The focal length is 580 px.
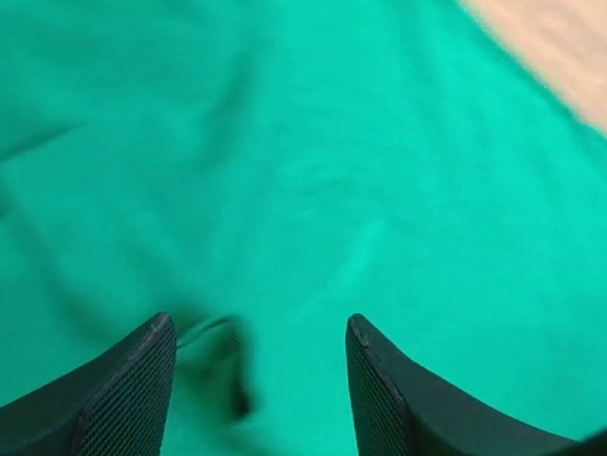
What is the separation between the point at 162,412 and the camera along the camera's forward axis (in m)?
0.129

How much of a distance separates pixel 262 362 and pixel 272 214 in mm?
69

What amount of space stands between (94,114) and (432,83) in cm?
20.0

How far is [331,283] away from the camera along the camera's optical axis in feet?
0.950

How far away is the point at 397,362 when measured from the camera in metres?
0.110

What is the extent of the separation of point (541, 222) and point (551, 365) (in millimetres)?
104

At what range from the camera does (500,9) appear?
1.237ft

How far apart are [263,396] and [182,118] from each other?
5.12 inches

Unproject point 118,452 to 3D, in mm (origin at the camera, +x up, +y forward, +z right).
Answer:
(-38, 95, -32)

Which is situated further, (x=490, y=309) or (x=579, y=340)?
(x=579, y=340)

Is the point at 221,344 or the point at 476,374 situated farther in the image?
the point at 476,374

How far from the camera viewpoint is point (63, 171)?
204 mm

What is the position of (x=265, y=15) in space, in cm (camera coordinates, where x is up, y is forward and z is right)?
(9.4, 26.0, -1.7)

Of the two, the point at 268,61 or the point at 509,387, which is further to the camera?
the point at 509,387

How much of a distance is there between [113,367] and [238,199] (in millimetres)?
155

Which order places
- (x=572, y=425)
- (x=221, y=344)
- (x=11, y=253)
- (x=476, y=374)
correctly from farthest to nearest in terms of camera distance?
1. (x=572, y=425)
2. (x=476, y=374)
3. (x=221, y=344)
4. (x=11, y=253)

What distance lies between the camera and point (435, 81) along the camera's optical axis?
33.8 centimetres

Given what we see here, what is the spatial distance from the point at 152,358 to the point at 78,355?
105 millimetres

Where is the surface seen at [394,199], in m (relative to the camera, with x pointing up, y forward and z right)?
(0.015, 0.316, 0.049)

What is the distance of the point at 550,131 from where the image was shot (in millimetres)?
412

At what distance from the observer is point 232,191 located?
9.88 inches

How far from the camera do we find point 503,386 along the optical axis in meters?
0.380

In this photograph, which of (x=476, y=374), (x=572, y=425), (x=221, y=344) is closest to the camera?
(x=221, y=344)
